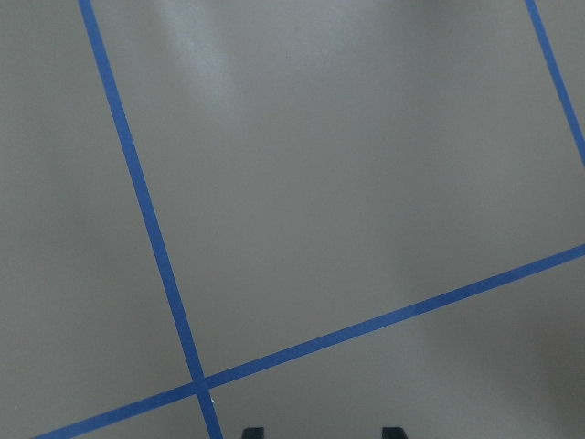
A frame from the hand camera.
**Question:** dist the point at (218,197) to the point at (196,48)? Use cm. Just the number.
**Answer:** 13.1

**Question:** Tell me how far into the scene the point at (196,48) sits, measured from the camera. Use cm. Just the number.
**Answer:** 37.0

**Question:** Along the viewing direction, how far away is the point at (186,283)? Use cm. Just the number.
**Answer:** 35.5

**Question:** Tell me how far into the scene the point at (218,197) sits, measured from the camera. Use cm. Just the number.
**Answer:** 36.3

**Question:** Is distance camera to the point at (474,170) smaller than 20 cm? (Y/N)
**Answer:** N

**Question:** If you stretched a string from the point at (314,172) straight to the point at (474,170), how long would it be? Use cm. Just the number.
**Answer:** 14.9

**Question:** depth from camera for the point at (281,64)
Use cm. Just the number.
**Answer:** 37.8

